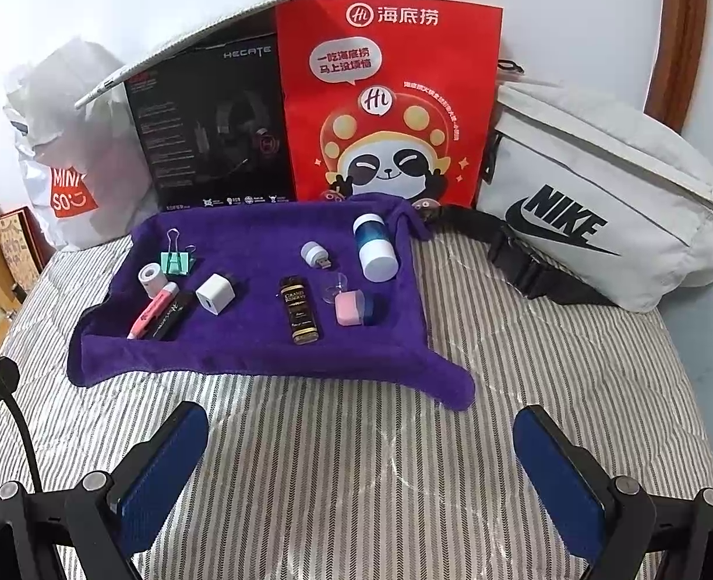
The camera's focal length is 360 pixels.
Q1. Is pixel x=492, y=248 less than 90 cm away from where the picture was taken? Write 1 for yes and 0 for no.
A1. 1

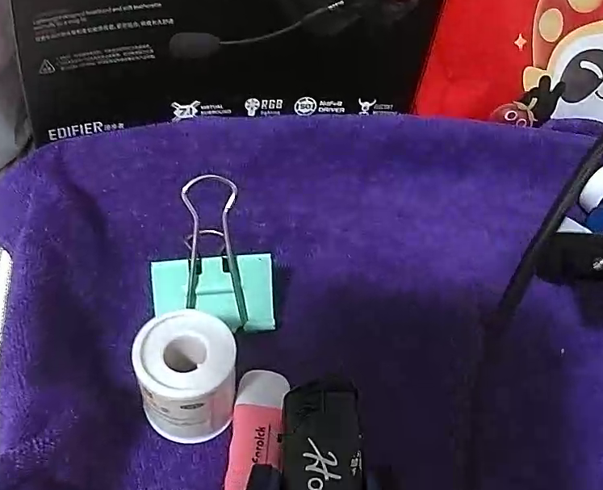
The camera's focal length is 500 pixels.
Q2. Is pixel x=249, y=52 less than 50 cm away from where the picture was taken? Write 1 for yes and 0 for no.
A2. 1

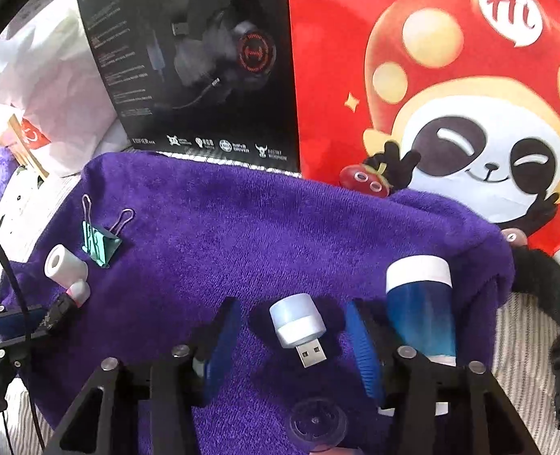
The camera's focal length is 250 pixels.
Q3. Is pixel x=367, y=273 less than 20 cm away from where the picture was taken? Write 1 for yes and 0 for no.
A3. 1

